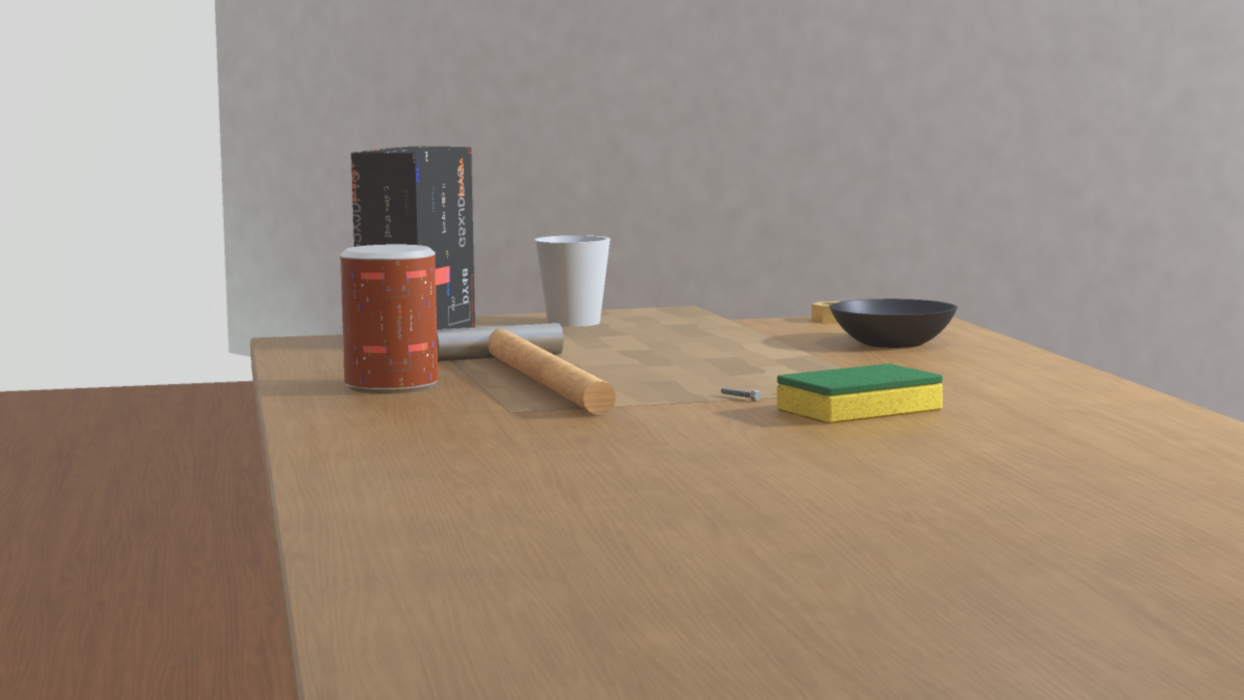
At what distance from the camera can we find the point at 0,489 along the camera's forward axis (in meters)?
4.677

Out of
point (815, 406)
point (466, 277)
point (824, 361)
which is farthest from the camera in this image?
point (466, 277)

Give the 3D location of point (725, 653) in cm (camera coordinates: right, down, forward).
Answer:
(4.6, 13.5, 90.3)

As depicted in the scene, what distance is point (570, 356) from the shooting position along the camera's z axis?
1.763m

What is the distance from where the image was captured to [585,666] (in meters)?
0.887

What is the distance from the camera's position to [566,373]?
1.530 metres

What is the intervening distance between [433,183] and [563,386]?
362 mm

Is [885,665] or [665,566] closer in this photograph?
[885,665]

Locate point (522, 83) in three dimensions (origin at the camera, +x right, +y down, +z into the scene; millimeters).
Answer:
(-269, -721, 5503)

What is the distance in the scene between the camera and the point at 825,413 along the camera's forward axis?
1440 mm

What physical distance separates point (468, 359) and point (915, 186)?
2.947 m

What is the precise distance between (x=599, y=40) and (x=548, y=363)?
377.4 cm

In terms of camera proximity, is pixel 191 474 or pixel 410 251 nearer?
pixel 410 251

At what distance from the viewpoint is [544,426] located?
1444mm

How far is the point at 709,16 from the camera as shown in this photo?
4968mm

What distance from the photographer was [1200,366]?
4.089 metres

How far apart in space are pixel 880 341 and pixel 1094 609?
32.57 inches
